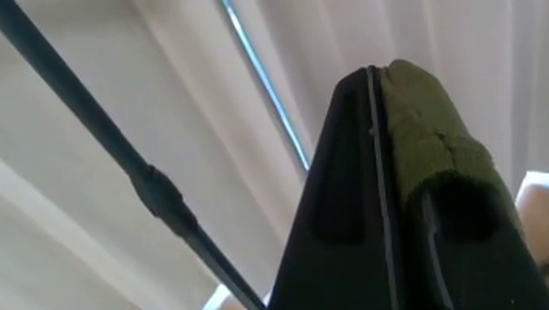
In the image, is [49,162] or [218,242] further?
[218,242]

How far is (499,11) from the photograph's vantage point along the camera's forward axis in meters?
0.73

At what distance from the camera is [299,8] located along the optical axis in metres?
0.68

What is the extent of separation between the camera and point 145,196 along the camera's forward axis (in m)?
0.50

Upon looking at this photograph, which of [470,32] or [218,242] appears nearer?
[470,32]

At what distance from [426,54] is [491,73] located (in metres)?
0.13

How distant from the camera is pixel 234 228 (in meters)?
1.04

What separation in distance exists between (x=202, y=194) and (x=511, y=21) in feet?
1.95

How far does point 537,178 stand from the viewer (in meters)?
1.19

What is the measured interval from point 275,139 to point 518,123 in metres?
0.48

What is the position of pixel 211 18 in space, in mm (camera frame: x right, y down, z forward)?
(-79, -173, 656)

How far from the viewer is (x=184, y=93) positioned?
31.77 inches

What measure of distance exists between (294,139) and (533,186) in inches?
27.72

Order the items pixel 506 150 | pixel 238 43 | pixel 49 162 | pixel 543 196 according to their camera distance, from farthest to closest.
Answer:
pixel 543 196, pixel 506 150, pixel 49 162, pixel 238 43

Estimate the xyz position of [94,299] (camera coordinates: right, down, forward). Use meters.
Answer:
(-0.379, 0.305, 1.187)

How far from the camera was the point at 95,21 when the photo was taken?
0.66m

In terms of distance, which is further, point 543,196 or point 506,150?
point 543,196

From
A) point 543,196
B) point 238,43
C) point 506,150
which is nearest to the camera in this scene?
point 238,43

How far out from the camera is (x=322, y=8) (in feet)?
2.28

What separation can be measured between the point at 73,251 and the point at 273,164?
0.44 metres

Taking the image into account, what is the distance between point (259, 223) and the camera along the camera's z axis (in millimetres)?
1085

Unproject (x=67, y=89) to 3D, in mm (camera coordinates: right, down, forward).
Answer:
(-153, -50, 405)

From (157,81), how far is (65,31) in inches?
6.05
